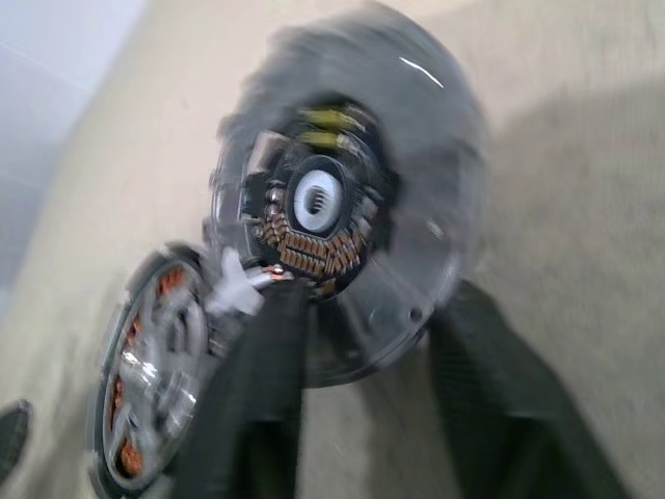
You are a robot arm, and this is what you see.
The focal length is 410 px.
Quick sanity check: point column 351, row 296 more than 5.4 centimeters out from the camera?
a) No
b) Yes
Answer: b
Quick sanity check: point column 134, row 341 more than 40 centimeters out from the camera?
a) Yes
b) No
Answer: b
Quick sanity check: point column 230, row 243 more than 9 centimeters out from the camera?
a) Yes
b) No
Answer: a
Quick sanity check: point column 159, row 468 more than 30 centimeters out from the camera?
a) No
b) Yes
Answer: a
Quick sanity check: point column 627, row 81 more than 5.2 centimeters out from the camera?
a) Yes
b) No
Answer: a
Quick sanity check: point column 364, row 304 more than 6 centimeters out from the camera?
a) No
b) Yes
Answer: b
